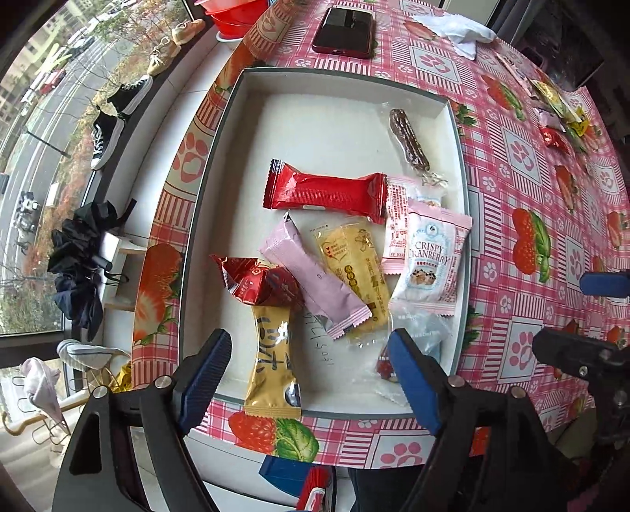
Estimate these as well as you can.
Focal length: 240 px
From this vantage point, how far off is the box at x=221, y=157?
7.0 in
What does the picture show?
A white tray of assorted wrapped snacks sits on a table with a pink checked, strawberry-patterned cloth beside a window, with dark gripper fingers reaching in from below.
Which sits closer to the camera, the spot at x=264, y=446 or the spot at x=324, y=59, in this frame?
the spot at x=264, y=446
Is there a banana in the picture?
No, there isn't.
How far back from the lens is the spot at x=464, y=105?
8.1 in
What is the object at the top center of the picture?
It is a dark smartphone lying on the tablecloth.
